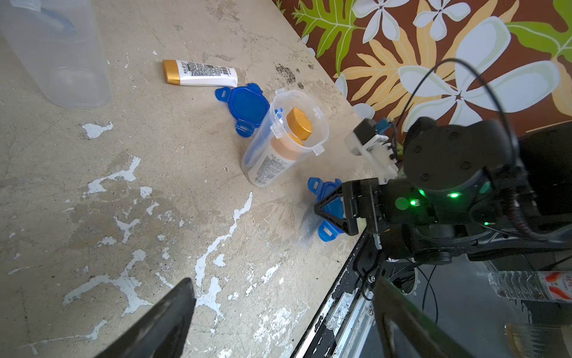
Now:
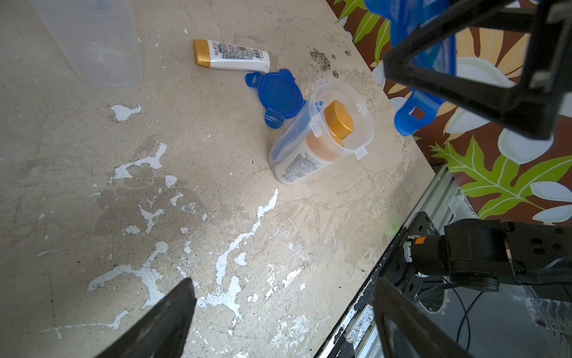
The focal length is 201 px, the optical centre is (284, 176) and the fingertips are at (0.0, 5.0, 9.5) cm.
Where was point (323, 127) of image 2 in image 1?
[283, 129]
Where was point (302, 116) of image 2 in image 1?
[265, 123]
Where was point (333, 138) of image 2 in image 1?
[293, 139]
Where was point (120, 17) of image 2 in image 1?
[89, 43]
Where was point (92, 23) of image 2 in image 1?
[62, 49]
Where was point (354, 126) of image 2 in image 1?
[313, 128]
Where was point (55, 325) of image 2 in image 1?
[30, 341]
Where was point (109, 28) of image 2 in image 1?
[79, 53]
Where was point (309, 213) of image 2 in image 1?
[284, 212]
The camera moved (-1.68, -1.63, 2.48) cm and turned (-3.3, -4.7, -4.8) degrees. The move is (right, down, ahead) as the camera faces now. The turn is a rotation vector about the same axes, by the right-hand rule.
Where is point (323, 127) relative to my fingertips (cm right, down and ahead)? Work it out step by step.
Match in image 1: (283, 129)
Lens distortion: small
Corrected for the turn = (283, 129) rotated by (3.3, 4.7, 4.8) degrees = (304, 117)
Disparity in x = 304 - 323 = -19 px
Pixels from centre = 304 - 284 = 20 px
Depth = (focal length × move right - pixels from centre × move ahead) / disparity = (201 × (-1.68) - 20 × 2.48) / (-19) = (-337.68 - 49.6) / (-19) = -387.28 / (-19) = 20.4 cm
Right of the camera ≈ 4.0 cm
Down from the camera ≈ -4.7 cm
Offset = (right, down, depth) - fingertips = (4.0, -4.7, 20.4) - (0.0, 5.0, 9.5) = (4.0, -9.7, 10.9) cm
Between the fingers? no
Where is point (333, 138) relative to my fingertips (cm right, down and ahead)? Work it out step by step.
Match in image 1: (293, 139)
Lens distortion: small
Corrected for the turn = (293, 139) rotated by (3.3, 4.7, 4.8) degrees = (313, 128)
Disparity in x = 313 - 333 = -20 px
Pixels from centre = 313 - 284 = 29 px
Depth = (focal length × move right - pixels from centre × move ahead) / disparity = (201 × (-1.68) - 29 × 2.48) / (-20) = (-337.68 - 71.92) / (-20) = -409.6 / (-20) = 20.5 cm
Right of the camera ≈ 5.0 cm
Down from the camera ≈ -3.7 cm
Offset = (right, down, depth) - fingertips = (5.0, -3.7, 20.5) - (0.0, 5.0, 9.5) = (5.0, -8.7, 11.0) cm
Between the fingers? no
